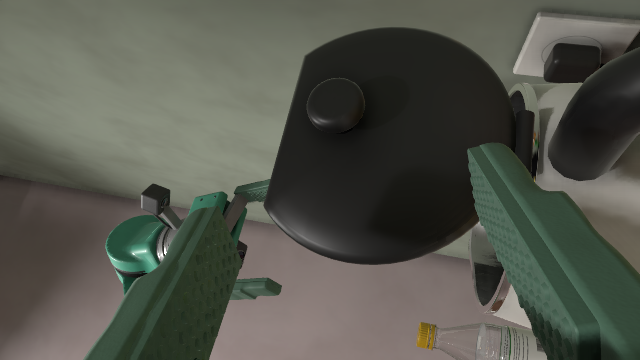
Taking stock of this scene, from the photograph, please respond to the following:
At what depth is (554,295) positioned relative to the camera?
0.075 meters

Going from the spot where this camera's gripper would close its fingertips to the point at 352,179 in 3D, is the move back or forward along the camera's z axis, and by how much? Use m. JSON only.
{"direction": "forward", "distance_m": 0.049}

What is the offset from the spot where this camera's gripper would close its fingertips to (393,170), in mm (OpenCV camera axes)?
(22, -10, 46)

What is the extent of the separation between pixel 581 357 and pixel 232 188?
104.0 centimetres

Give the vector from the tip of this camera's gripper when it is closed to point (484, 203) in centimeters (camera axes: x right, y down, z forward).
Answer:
(3.4, 0.0, -2.4)

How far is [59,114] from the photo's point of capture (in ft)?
2.899

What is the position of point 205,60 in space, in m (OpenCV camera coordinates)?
(-0.146, -0.152, 0.600)

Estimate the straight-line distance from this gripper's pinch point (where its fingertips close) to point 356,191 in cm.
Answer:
4.7

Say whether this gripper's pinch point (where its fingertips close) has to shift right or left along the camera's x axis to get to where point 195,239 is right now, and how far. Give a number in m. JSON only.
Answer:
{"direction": "left", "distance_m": 0.041}

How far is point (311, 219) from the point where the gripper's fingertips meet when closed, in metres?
0.051

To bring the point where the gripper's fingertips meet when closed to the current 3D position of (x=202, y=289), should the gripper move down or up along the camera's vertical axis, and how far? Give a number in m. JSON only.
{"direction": "down", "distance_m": 0.021}

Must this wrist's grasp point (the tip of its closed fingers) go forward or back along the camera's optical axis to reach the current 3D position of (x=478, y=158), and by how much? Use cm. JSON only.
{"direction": "back", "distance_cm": 2.3}

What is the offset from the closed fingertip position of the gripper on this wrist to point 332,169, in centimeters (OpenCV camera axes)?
(-0.3, -1.1, 5.3)

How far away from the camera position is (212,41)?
55.8cm

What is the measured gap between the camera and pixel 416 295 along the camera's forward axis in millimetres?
1192

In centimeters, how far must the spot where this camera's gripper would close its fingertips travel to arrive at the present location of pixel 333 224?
4.7

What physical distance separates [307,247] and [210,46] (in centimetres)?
43.7

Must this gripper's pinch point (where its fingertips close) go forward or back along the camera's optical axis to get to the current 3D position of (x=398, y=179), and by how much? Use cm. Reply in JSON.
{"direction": "forward", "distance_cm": 4.4}

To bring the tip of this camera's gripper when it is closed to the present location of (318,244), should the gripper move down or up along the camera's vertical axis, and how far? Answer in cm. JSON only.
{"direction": "down", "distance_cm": 2.0}

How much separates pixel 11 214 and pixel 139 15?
1.169m
